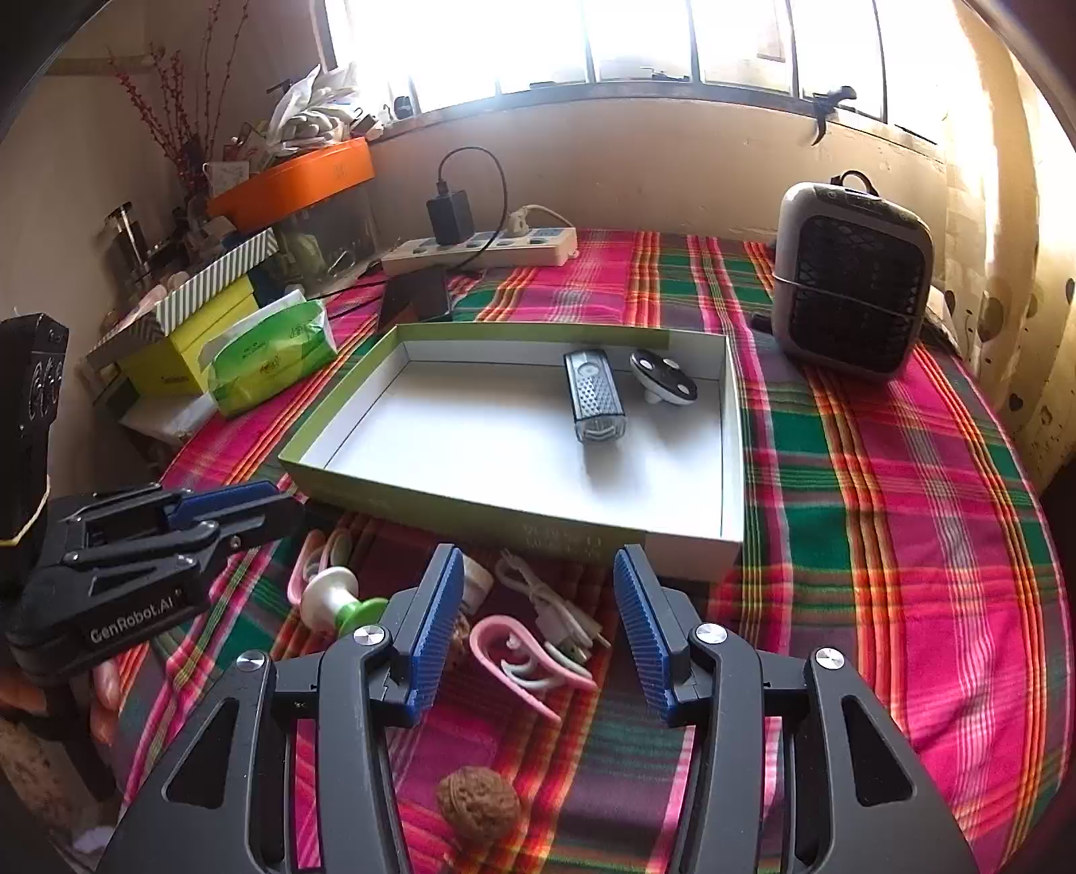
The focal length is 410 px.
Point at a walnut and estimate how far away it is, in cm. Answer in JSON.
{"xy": [477, 803], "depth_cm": 9.7}
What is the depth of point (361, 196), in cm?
54.4
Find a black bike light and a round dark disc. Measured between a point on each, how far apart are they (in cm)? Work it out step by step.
Black bike light: pixel (596, 397), depth ≈ 22.2 cm
Round dark disc: pixel (663, 379), depth ≈ 22.8 cm
Offset in the image plane ≈ 4.3 cm
Depth offset = 22.8 − 22.2 = 0.6 cm
Distance = √(offset in the image plane² + depth offset²) = √(4.3² + 0.6²) = 4.3 cm
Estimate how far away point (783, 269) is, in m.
0.224
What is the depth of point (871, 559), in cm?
14.9
